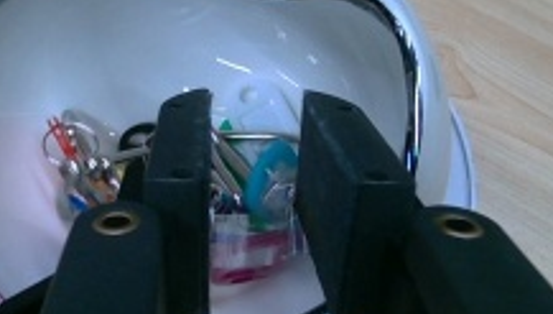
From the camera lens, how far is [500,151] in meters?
0.228

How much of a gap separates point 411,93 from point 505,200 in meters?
0.122

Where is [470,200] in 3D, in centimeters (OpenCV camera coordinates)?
(6.7, 1.5, 20.5)

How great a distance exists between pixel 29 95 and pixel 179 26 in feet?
0.175

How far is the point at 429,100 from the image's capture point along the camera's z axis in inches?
4.60

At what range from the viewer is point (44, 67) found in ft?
0.547

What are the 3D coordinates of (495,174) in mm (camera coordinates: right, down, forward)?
(83, 6, 224)

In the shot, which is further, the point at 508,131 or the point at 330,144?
the point at 508,131

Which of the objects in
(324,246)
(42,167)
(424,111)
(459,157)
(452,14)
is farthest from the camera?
(452,14)

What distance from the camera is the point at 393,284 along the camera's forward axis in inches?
3.23

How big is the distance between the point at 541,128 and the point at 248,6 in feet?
0.435

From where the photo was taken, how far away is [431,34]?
0.827ft

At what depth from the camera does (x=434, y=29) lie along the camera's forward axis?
254mm

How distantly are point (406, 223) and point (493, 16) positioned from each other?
208 millimetres

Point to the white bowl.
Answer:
(54, 54)

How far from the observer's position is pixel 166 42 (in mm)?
182

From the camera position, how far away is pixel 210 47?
181 mm
